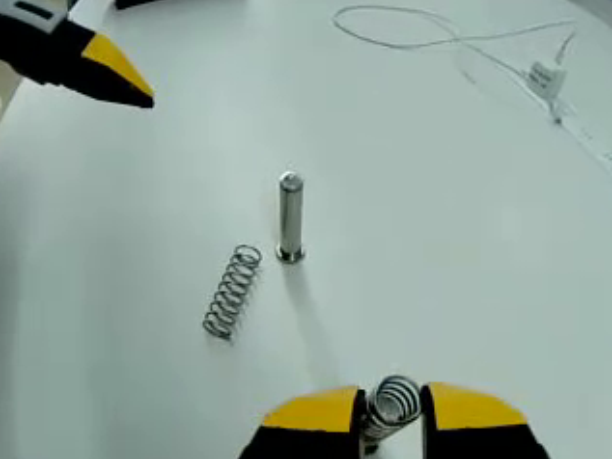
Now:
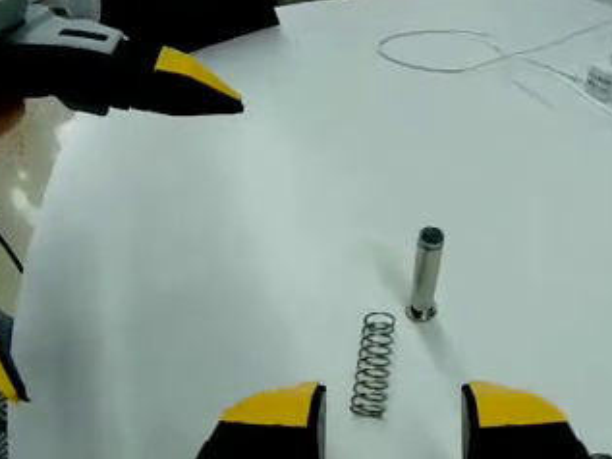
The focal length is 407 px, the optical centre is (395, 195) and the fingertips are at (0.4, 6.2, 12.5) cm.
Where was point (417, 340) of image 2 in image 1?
[281, 278]
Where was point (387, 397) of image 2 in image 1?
[237, 321]
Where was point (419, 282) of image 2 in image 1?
[284, 224]
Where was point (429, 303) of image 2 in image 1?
[296, 246]
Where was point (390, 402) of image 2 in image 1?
[240, 327]
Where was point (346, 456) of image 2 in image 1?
[194, 368]
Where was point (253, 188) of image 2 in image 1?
[180, 130]
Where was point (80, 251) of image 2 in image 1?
[17, 184]
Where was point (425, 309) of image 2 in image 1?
[293, 251]
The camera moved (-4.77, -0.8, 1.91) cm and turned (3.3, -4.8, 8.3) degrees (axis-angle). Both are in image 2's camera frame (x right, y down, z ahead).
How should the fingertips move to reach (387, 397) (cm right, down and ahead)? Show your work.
In image 1: (237, 321)
Lens distortion: too large to triangulate
Depth by eye ≈ 17.2 cm
Right of the camera ≈ -0.4 cm
Down from the camera ≈ 9.4 cm
Offset = (right, down, depth) - fingertips = (-0.4, 9.4, 17.2) - (0.4, 6.2, 12.5) = (-0.8, 3.2, 4.7) cm
If I closed now, would that point be between the fingertips? no
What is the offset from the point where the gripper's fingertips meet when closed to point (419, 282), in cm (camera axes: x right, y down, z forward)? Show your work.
In image 1: (284, 224)
Lens distortion: small
Without the rotation = (284, 224) rotated by (-3.3, 4.8, -8.3) degrees = (326, 260)
Disparity in x = 326 - 419 = -93 px
Pixels from centre = 326 - 395 = -69 px
Depth = (focal length * move right - pixels from centre * move ahead) / disparity = (407 * (-4.77) - (-69) * 1.91) / (-93) = (-1941.39 - (-131.79)) / (-93) = -1809.6 / (-93) = 19.5 cm
Right of the camera = (x - centre x) * depth / focal length = (419 - 395) * 19.5 / 407 = 1.1 cm
Down from the camera = (y - centre y) * depth / focal length = (282 - 195) * 19.5 / 407 = 4.2 cm
Offset = (right, down, depth) - fingertips = (1.1, 4.2, 19.5) - (0.4, 6.2, 12.5) = (0.7, -2.0, 7.0) cm
If I closed now, would that point be between the fingertips? no
